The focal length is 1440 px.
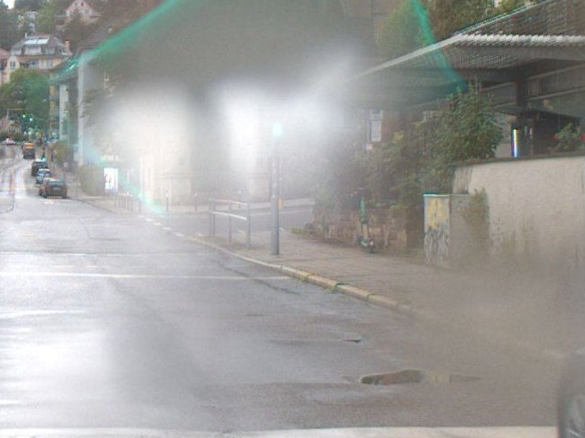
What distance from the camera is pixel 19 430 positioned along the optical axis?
850cm

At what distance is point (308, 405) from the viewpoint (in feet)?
31.9

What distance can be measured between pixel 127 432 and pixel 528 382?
3724 millimetres

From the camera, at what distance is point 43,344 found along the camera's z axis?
42.0ft

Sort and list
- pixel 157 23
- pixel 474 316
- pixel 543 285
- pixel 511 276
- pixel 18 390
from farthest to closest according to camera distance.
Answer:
pixel 157 23 > pixel 511 276 > pixel 543 285 > pixel 474 316 > pixel 18 390

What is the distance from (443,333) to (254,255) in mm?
14456

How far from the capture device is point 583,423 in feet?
24.3

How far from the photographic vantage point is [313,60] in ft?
236

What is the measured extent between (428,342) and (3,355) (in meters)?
4.12

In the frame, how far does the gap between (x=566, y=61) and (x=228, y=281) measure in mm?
9843

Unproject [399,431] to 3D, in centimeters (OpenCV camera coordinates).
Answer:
(62, 121, 882)

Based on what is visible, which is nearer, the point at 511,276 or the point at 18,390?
the point at 18,390

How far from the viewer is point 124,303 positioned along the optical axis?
17.5 meters

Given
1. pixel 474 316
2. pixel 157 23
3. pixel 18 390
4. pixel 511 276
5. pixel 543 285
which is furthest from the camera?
pixel 157 23

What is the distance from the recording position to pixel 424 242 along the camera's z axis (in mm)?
27953

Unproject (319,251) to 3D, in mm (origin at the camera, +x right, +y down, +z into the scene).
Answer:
(518, 627, 29309)

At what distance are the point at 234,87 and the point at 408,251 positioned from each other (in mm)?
44018

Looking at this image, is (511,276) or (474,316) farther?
(511,276)

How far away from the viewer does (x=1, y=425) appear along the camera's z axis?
871 centimetres

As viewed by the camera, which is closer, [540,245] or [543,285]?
[543,285]

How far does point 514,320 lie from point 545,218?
660cm

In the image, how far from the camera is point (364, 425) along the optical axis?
9.00 meters

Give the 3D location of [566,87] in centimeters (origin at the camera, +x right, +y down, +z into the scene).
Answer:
(518, -241, 2850)
